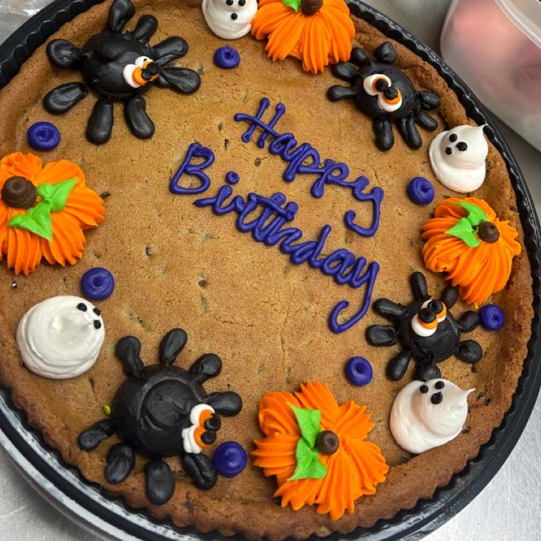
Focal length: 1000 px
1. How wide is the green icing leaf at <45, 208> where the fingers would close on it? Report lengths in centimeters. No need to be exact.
About 2 cm.
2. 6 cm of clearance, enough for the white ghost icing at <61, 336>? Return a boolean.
True
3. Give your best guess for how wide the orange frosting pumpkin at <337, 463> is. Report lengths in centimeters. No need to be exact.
Probably around 7 cm.
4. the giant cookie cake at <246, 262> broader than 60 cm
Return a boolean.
False
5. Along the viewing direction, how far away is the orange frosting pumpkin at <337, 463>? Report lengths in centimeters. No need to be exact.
47 cm from the camera.
